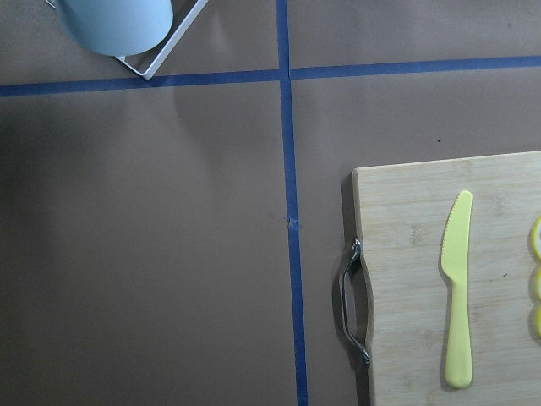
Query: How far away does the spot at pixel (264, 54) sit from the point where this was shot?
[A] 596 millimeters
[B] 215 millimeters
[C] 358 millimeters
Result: [C]
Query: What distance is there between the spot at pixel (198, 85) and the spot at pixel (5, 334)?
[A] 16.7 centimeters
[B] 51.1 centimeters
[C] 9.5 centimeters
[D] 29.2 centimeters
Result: [D]
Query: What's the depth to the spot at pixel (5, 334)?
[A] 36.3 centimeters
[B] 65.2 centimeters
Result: [A]
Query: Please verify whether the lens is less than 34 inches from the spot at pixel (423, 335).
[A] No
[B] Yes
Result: [B]
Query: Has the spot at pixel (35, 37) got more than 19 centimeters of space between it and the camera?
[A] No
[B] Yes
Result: [B]
